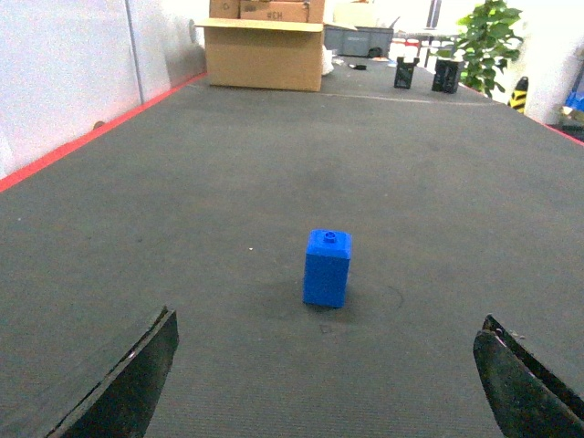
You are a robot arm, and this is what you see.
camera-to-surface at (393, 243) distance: 52 centimetres
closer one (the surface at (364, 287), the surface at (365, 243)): The surface at (364, 287)
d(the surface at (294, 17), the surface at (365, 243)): 118 centimetres
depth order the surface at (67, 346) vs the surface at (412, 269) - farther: The surface at (412, 269)
